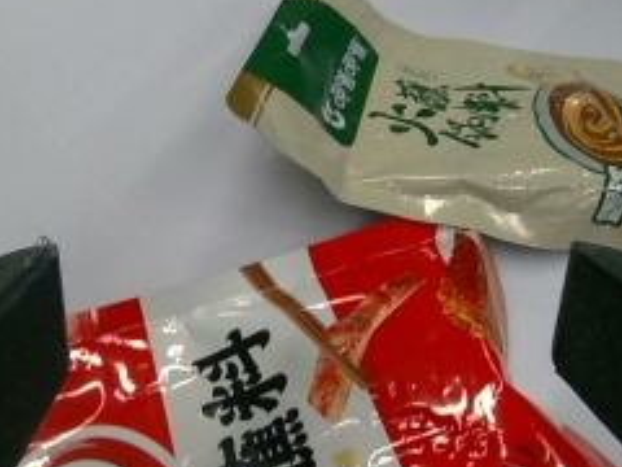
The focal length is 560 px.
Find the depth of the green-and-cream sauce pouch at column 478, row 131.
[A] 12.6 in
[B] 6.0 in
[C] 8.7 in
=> [C]
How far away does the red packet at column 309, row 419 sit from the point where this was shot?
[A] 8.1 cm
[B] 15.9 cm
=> [B]
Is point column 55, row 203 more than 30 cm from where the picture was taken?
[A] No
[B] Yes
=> [A]
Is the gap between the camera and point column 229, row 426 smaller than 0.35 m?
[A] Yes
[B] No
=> [A]
